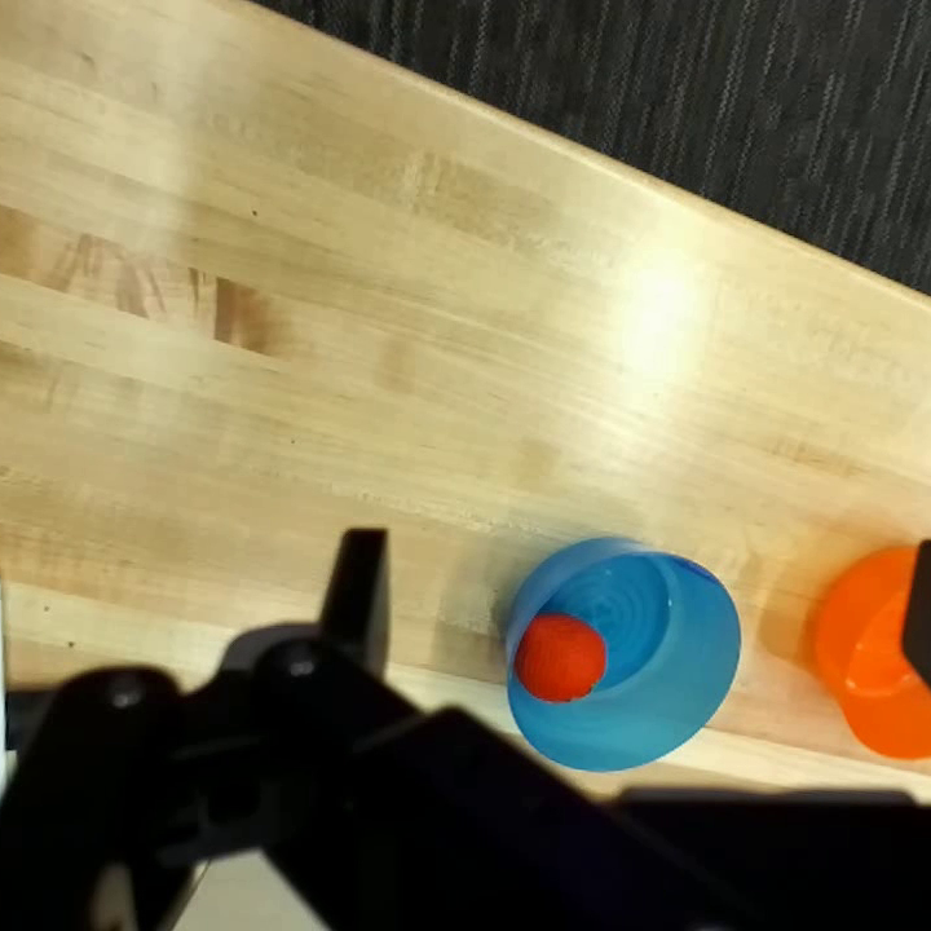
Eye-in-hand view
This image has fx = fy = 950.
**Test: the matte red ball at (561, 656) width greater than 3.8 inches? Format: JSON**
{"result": false}

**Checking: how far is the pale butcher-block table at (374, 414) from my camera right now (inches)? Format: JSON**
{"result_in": 17.0}

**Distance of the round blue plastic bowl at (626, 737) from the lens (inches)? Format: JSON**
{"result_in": 19.2}

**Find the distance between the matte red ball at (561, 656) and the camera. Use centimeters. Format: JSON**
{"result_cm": 44.9}

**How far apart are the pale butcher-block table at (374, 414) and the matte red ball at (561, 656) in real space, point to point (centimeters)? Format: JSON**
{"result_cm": 14.4}

